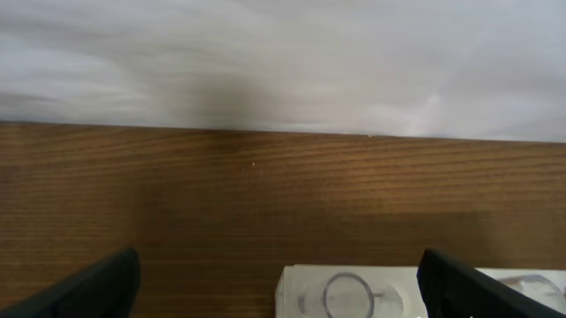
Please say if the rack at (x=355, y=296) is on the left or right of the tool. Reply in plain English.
Right, I think.
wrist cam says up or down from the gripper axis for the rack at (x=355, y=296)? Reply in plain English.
That's a move down.
